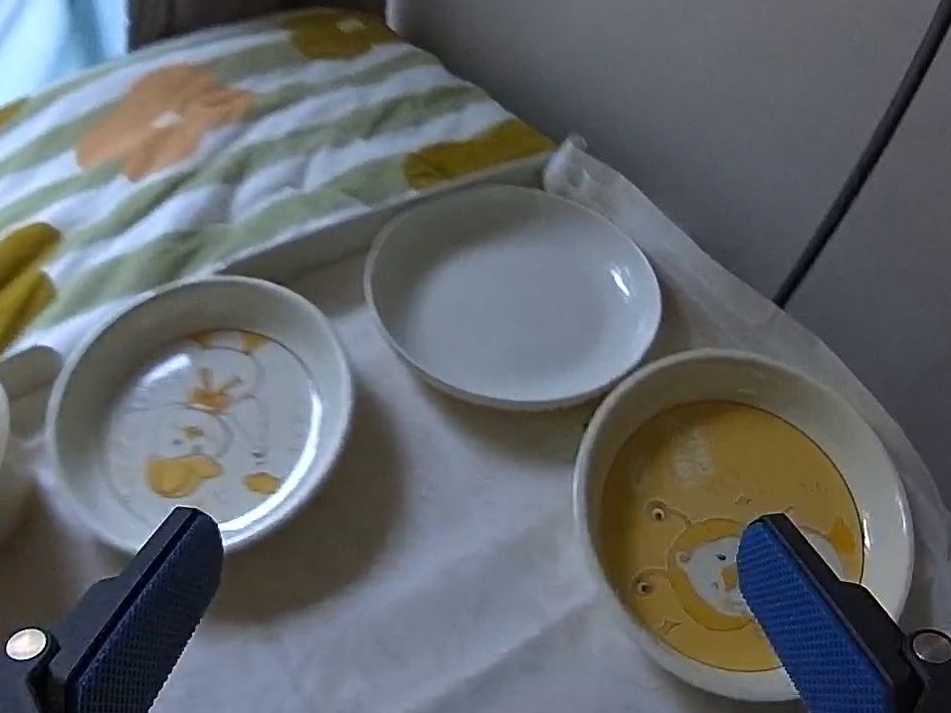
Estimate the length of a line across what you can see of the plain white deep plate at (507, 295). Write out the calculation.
Actual size ≈ 18.6 cm
Opposite edges: (367, 297), (660, 297)
Size in pixels = 660 - 367 = 293 px
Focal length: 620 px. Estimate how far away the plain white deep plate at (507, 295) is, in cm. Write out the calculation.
Distance from the camera = focal length · actual size / size in pixels = 620 · 18.6 / 293 = 39.4 cm
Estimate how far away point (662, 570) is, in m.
0.27
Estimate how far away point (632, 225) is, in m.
0.39
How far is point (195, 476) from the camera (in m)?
0.30
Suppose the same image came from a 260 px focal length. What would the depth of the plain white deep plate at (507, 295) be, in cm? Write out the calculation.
Distance from the camera = focal length · actual size / size in pixels = 260 · 18.6 / 293 = 16.5 cm
